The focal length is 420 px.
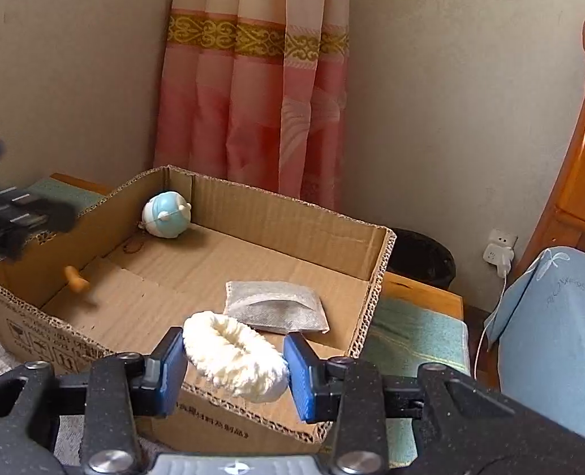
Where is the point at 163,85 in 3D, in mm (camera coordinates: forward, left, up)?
(751, 243, 297)

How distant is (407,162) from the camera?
3.675 feet

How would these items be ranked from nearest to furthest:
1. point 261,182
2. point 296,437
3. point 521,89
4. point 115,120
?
1. point 296,437
2. point 115,120
3. point 261,182
4. point 521,89

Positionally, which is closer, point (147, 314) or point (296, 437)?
point (296, 437)

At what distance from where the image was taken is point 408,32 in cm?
96.5

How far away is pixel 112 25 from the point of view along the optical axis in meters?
0.570

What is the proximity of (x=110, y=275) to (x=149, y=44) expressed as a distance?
0.525 m

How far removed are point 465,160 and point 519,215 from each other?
23.2cm

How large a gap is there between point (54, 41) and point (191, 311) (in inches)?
16.85

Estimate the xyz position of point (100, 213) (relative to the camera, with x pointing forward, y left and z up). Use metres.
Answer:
(0.359, 0.175, 0.023)

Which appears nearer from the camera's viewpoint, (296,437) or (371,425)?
(371,425)

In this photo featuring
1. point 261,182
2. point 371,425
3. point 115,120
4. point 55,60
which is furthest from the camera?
point 261,182

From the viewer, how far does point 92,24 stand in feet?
1.721

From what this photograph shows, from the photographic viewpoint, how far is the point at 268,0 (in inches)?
25.96

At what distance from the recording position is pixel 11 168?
1.523 ft

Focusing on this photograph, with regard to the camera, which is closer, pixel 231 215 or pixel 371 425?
pixel 371 425

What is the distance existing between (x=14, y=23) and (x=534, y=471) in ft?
1.919

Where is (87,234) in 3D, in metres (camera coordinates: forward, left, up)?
(0.348, 0.184, 0.003)

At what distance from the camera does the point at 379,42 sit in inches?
39.22

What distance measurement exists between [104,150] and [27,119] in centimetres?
20.1

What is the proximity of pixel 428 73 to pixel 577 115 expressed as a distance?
1.441 ft

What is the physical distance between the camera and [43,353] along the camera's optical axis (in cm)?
24.4

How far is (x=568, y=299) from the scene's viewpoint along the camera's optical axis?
2.376 feet
